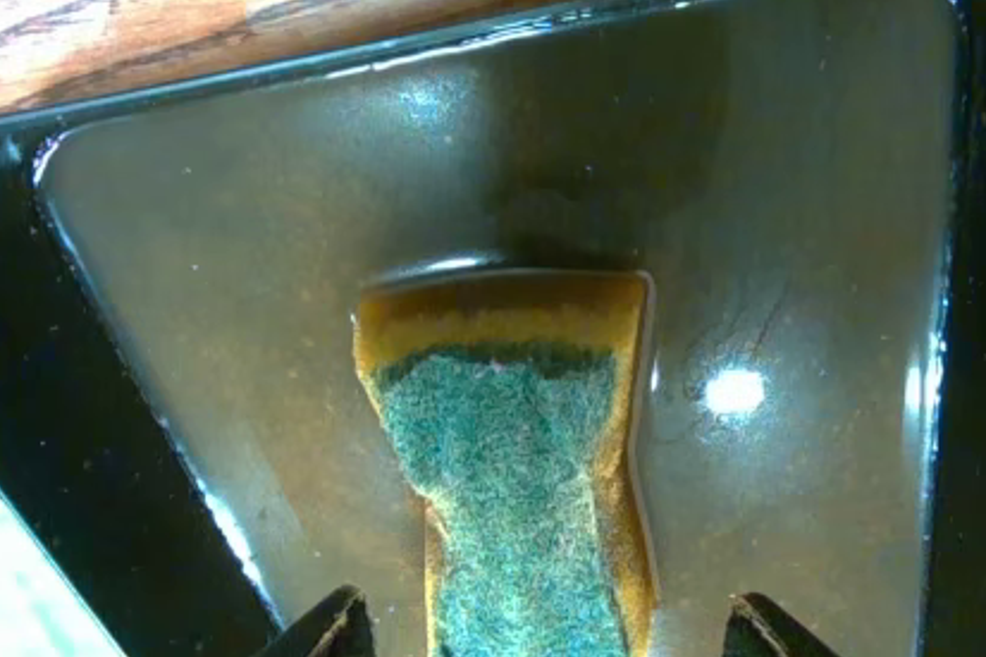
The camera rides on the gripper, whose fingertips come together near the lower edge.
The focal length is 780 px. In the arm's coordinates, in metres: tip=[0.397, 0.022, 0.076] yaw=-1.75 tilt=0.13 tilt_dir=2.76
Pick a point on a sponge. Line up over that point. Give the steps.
Sponge: at (495, 352)
Going straight down, the gripper lands at: (553, 393)
Error right in the image ≈ -0.010 m
Error up in the image ≈ 0.006 m
Image right, in the arm's axes = (cos(yaw), sin(yaw)) = (cos(-1.75), sin(-1.75)) = (-0.178, -0.984)
Image up, in the arm's axes = (-sin(yaw), cos(yaw)) = (0.984, -0.178)
Move = error right * image right + error up * image up = -0.010 * (-0.178, -0.984) + 0.006 * (0.984, -0.178) = (0.008, 0.009) m
Goal = tip + move = (0.397, 0.022) + (0.008, 0.009) = (0.405, 0.031) m
Length of the move = sqrt(0.008^2 + 0.009^2) = 0.012 m
Lined up before moving (within 0.02 m)? 0.012 < 0.02, so yes
